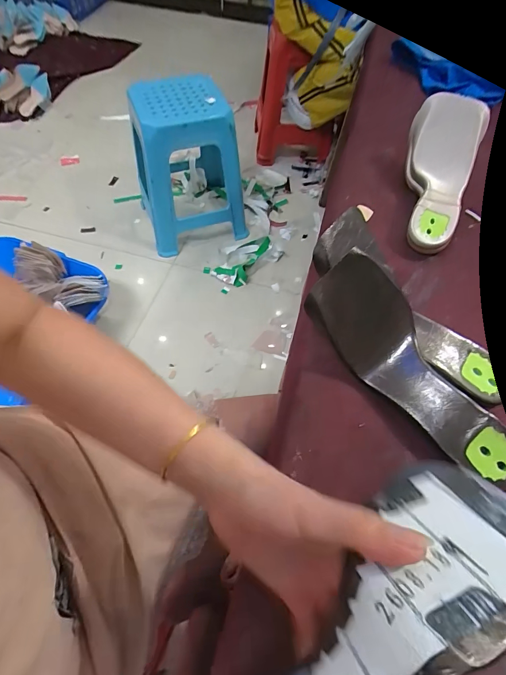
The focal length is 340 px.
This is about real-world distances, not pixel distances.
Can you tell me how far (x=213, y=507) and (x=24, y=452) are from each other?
220 millimetres

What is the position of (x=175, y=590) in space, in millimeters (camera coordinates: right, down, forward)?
(-131, 430, 585)

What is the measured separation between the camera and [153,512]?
1.180 feet

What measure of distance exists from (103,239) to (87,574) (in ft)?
4.290

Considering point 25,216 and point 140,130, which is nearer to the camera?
point 140,130

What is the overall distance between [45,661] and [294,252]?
1332 mm

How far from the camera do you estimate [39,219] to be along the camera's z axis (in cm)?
142.8

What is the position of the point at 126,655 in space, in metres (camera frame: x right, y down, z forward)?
(-0.120, 0.302, 0.326)

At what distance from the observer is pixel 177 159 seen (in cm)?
146.8

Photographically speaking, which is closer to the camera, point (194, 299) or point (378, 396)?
point (378, 396)

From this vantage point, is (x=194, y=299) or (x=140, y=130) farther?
(x=194, y=299)

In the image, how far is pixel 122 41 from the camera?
2165 mm

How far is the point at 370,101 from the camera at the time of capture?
0.789 meters

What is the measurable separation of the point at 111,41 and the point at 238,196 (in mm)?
1805

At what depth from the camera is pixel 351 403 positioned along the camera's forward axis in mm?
332

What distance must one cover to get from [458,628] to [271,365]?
96.7 centimetres

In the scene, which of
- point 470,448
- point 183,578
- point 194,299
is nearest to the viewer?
point 470,448

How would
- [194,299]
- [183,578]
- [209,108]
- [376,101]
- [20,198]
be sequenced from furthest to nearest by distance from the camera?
[20,198], [194,299], [209,108], [376,101], [183,578]

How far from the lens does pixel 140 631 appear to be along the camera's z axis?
34.2 cm

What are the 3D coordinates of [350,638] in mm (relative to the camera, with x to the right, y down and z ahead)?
(45, 138, 158)

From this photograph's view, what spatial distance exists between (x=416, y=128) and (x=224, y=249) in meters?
0.925

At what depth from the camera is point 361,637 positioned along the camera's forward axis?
0.510 feet

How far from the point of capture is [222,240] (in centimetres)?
140.2
